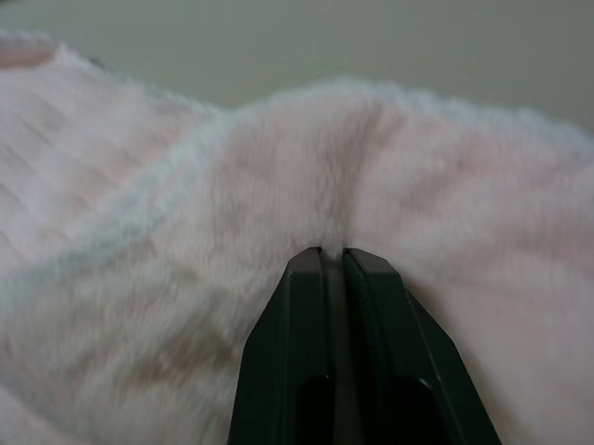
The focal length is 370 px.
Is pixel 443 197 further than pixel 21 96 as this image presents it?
No

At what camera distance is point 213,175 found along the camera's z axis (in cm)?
10.7

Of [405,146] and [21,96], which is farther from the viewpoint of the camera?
[21,96]

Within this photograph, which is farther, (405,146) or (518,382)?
(405,146)

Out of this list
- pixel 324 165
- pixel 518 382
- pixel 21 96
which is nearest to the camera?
pixel 518 382

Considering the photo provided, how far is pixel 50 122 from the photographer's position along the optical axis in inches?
6.12

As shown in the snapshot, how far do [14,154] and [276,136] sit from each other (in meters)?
0.112

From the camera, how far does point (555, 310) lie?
0.079 m

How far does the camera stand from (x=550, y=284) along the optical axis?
0.081 metres

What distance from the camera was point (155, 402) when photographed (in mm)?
74

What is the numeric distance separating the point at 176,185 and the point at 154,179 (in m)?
0.013

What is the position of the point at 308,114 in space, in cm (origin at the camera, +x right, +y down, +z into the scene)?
(0.3, -3.2, 11.2)

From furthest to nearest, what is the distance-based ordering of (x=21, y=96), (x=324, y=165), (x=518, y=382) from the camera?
(x=21, y=96) > (x=324, y=165) > (x=518, y=382)

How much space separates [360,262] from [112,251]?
0.214 feet

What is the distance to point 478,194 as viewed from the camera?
0.095 metres

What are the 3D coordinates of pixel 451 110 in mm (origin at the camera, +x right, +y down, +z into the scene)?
(46, -33, 111)

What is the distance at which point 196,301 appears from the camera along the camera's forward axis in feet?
0.287

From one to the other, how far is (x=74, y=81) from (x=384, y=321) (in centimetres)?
17.7

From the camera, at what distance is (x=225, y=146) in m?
0.111

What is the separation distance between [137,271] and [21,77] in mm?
149

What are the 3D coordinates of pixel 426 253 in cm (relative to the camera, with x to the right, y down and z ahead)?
(3.2, 0.8, 9.2)

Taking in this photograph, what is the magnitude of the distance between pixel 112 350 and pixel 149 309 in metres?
0.012

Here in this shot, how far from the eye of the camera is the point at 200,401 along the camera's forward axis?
2.88 inches
